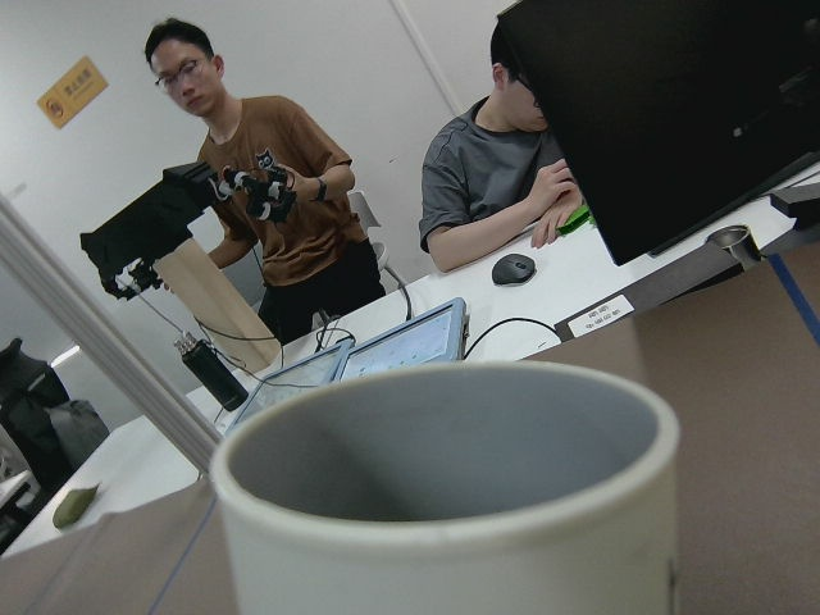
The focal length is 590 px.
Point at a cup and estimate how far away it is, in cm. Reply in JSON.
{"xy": [454, 487], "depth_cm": 15.3}
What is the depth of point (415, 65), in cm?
240.9
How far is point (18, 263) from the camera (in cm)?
76.8
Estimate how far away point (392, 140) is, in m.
2.562
